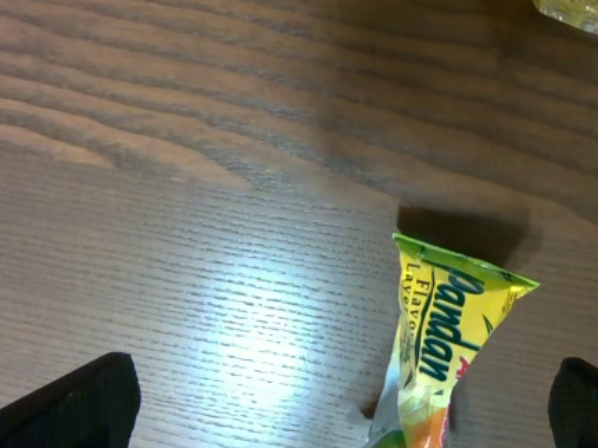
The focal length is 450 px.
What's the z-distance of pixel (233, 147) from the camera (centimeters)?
roughly 19.2cm

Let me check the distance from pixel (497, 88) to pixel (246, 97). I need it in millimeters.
roughly 101mm

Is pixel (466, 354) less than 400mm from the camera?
yep

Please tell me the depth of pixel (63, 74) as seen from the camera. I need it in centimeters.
roughly 19.6cm

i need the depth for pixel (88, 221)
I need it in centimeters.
roughly 20.9cm

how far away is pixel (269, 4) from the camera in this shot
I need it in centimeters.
roughly 17.8cm

